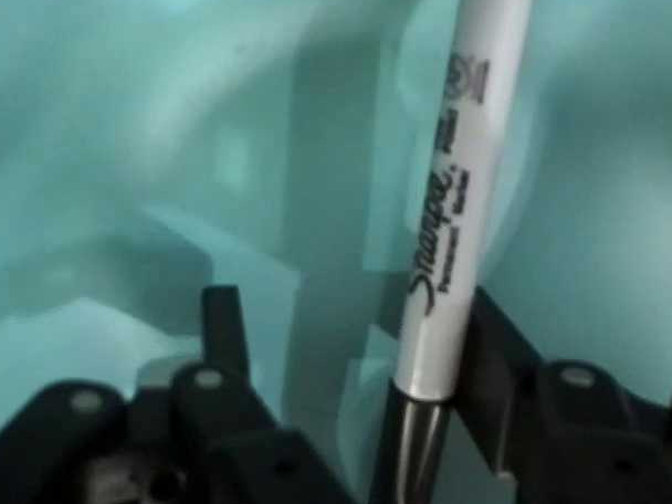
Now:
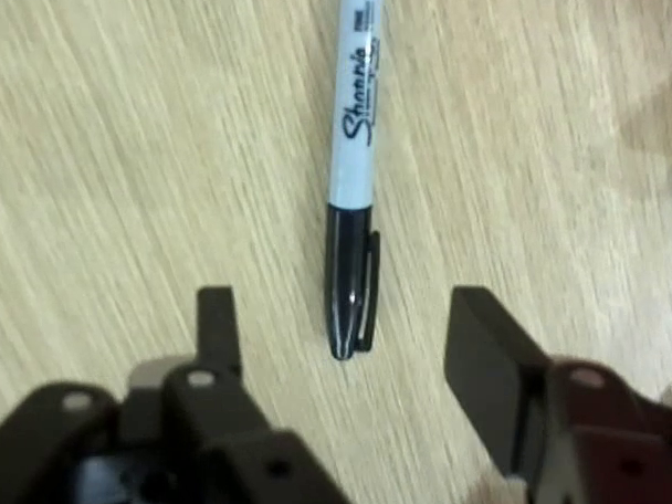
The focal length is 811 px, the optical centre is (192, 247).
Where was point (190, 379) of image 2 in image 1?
on the gripper
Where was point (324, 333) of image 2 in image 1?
out of view
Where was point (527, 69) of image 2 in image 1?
out of view
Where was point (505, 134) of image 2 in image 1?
out of view
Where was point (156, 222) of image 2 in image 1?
out of view
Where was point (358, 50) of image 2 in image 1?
out of view
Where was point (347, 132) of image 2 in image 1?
out of view
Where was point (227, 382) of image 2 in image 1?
on the gripper
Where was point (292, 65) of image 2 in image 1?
out of view
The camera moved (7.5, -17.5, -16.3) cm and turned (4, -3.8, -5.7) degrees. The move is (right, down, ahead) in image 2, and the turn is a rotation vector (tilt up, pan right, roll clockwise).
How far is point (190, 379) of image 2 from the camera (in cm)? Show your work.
Same point in image 1: it moves with the camera, so can't triangulate
Estimated depth ≈ 12.5 cm
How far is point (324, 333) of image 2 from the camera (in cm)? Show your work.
Same point in image 1: out of view, so can't triangulate
Estimated depth ≈ 25.3 cm
